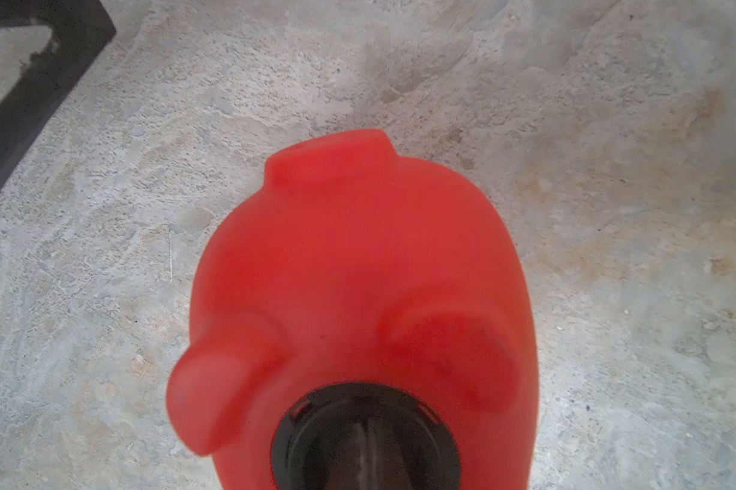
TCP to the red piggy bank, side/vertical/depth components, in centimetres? 0.1 centimetres left; 3.0 centimetres up; 0.8 centimetres forward
